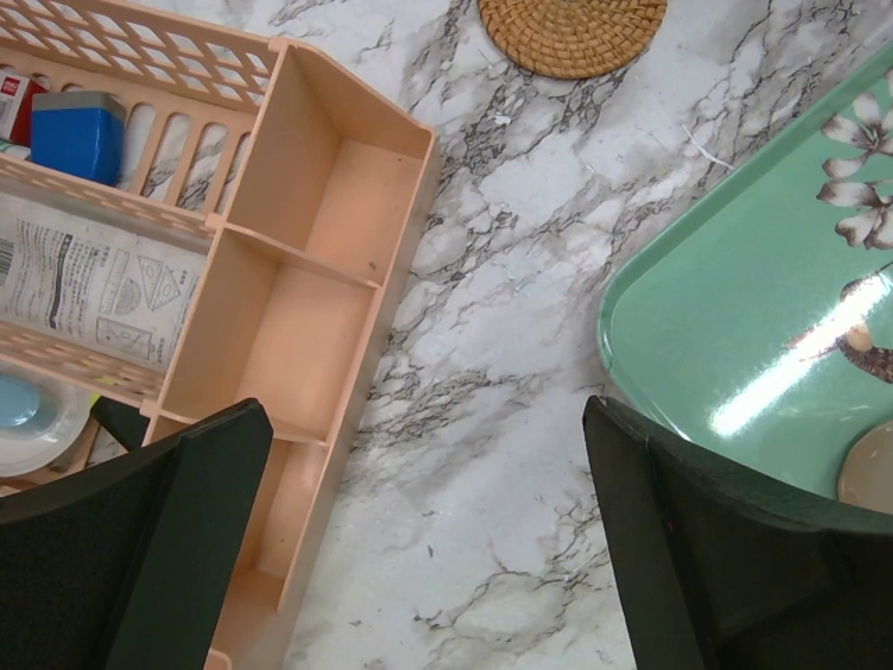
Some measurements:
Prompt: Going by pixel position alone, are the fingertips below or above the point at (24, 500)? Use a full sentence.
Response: The fingertips appear above the point at (24, 500) in the picture.

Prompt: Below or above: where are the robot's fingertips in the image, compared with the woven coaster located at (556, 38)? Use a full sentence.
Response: In the image, the robot's fingertips are below the woven coaster located at (556, 38).

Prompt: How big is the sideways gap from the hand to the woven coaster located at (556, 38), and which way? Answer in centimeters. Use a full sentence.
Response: The side offset from the fingertips to the woven coaster works out to 6.8 centimeters to the right.

